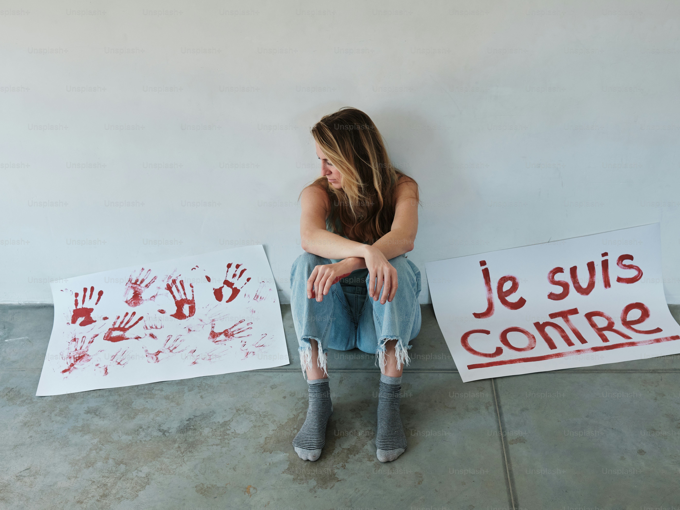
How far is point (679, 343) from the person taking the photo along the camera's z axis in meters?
1.86

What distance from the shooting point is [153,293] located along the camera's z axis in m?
2.20

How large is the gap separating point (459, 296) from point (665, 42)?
1244 mm

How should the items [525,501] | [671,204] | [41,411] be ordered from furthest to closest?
[671,204] → [41,411] → [525,501]

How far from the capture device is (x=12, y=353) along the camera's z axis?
2020 millimetres

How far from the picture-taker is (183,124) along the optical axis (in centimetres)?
200

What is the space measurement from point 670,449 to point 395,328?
88 cm

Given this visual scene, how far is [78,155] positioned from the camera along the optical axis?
2.09 meters

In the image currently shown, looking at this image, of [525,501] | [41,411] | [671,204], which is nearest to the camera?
[525,501]

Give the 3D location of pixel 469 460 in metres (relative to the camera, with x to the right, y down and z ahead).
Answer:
(0.38, 0.60, 1.41)

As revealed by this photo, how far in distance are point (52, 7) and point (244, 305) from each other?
1373 millimetres

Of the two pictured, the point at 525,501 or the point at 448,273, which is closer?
the point at 525,501

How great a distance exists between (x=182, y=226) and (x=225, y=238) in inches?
7.6

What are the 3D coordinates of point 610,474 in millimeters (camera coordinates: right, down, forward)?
(754, 612, 1332)

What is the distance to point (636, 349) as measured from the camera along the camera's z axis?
1.83 m

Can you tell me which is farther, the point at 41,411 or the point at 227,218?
the point at 227,218

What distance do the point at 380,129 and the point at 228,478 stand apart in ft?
4.45

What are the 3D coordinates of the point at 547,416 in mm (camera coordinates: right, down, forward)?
(670, 520, 1550)

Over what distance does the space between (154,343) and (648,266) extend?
2.12 meters

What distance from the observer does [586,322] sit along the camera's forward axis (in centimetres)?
196

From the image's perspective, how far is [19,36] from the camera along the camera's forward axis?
75.6 inches

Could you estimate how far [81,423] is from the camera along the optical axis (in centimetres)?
164

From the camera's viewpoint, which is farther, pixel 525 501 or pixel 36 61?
pixel 36 61
